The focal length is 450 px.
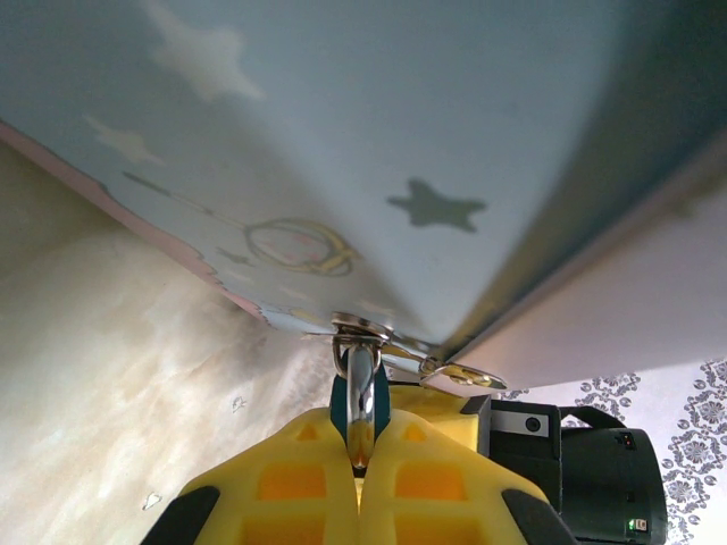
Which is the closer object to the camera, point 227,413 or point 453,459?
point 453,459

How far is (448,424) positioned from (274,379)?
0.379 feet

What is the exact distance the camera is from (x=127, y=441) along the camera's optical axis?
4.53 inches

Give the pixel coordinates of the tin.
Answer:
[398,136]

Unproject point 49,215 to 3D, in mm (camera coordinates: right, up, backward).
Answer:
(-49, 10, -70)

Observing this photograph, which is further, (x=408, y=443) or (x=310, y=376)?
(x=310, y=376)

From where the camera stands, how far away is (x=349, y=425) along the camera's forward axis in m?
0.083

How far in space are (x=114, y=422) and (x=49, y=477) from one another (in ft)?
0.056

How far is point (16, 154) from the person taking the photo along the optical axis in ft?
0.204

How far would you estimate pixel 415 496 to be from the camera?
0.073m

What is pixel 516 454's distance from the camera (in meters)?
0.186

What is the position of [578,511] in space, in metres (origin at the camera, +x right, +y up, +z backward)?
(0.112, -0.118, -0.222)

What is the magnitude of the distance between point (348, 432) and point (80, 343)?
5.5 cm

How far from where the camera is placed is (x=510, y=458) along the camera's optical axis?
0.186 meters

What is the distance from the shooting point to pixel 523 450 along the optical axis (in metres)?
0.187

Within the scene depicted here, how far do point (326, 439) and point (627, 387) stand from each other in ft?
2.266

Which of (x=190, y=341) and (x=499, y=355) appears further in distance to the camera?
(x=190, y=341)

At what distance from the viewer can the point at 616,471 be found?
0.224 meters
